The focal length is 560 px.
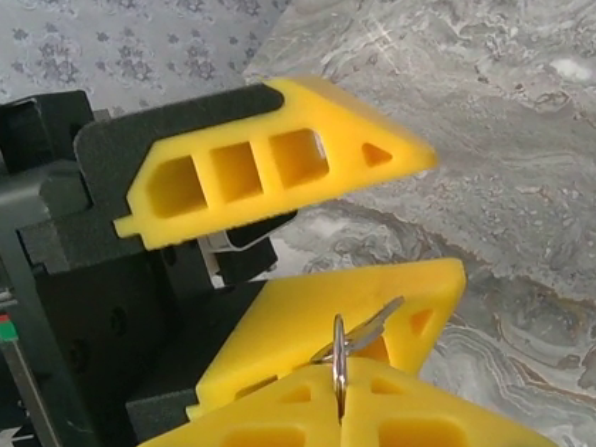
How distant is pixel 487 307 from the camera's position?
28.5 centimetres

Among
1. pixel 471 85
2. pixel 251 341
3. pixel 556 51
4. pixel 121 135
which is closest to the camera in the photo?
pixel 121 135

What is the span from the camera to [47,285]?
11.2cm

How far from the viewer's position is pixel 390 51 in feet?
1.579

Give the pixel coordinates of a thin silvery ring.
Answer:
(338, 349)

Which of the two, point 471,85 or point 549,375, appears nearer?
point 549,375

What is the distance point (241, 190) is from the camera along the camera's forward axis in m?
0.110

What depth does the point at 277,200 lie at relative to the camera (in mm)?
108

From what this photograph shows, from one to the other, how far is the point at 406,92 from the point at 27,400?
0.372 metres

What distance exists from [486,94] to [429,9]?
0.148 m

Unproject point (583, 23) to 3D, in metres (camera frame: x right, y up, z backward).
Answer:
(0.188, 0.132, -0.343)

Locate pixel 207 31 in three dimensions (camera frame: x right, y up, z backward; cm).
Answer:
(-11.8, 25.3, -72.2)

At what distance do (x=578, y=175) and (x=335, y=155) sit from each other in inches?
9.10

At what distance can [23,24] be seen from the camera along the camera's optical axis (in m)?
0.596

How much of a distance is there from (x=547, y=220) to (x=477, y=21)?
206mm

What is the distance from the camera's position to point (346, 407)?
0.077m

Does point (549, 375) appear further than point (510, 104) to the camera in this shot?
No

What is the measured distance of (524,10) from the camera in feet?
1.273
